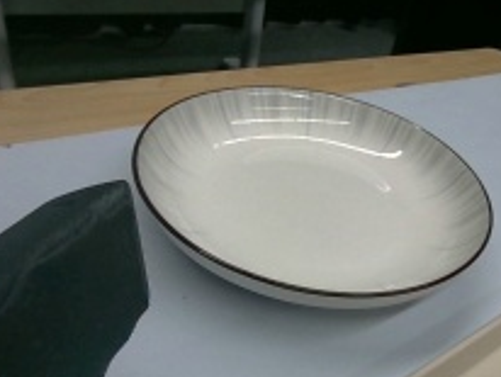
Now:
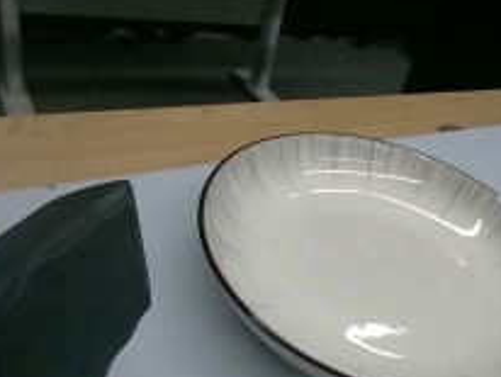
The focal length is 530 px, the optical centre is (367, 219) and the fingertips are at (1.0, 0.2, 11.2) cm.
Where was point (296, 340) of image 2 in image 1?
[229, 259]
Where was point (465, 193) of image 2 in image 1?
[400, 134]
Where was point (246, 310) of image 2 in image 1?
[181, 236]
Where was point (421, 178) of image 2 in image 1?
[356, 122]
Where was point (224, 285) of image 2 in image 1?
[158, 217]
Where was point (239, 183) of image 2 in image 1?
[179, 133]
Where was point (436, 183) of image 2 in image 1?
[372, 127]
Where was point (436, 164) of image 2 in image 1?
[371, 109]
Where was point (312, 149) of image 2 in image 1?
[252, 101]
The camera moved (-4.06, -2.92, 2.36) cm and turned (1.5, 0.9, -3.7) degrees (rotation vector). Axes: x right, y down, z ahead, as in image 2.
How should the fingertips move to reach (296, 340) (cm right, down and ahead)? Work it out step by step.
Same point in image 1: (229, 259)
Lens distortion: small
Without the rotation = (229, 259) rotated by (-1.5, -0.9, 3.7) degrees = (217, 264)
Parallax in x = 217 − 296 = -79 px
Pixels from centre = 217 − 367 = -150 px
Depth = (focal length × move right − pixels from centre × move ahead) / parallax = (530 × (-4.06) − (-150) × 2.36) / (-79) = (-2151.8 − (-354)) / (-79) = -1797.8 / (-79) = 22.8 cm
Right of the camera = (x − centre x) × depth / focal length = (296 − 367) × 22.8 / 530 = -3.1 cm
Down from the camera = (y − centre y) × depth / focal length = (340 − 219) × 22.8 / 530 = 5.2 cm
Offset = (right, down, depth) − fingertips = (-3.1, 5.2, 22.8) − (1.0, 0.2, 11.2) = (-4.1, 5.0, 11.6) cm
Between the fingers? no
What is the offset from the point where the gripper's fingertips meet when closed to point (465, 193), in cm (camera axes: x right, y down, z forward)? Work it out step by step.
Same point in image 1: (400, 134)
Lens distortion: small
Without the rotation = (400, 134) rotated by (-1.5, -0.9, 3.7) degrees = (396, 150)
Parallax in x = 396 − 465 = -69 px
Pixels from centre = 396 − 367 = 29 px
Depth = (focal length × move right − pixels from centre × move ahead) / parallax = (530 × (-4.06) − 29 × 2.36) / (-69) = (-2151.8 − 68.44) / (-69) = -2220.24 / (-69) = 32.2 cm
Right of the camera = (x − centre x) × depth / focal length = (465 − 367) × 32.2 / 530 = 6.0 cm
Down from the camera = (y − centre y) × depth / focal length = (193 − 219) × 32.2 / 530 = -1.6 cm
Offset = (right, down, depth) − fingertips = (6.0, -1.6, 32.2) − (1.0, 0.2, 11.2) = (5.0, -1.8, 21.0) cm
Between the fingers? no
